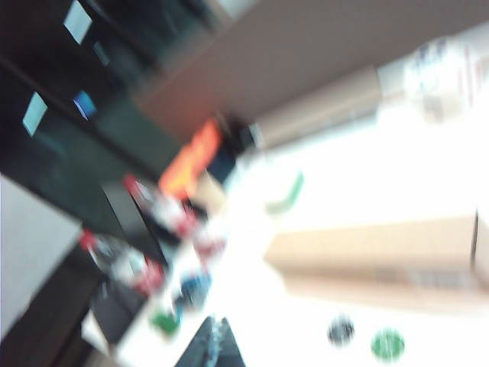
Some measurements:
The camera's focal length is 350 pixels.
- Could you estimate how far the green chip located at (387, 343) is from the fingertips of the gripper?
- 33.1 cm
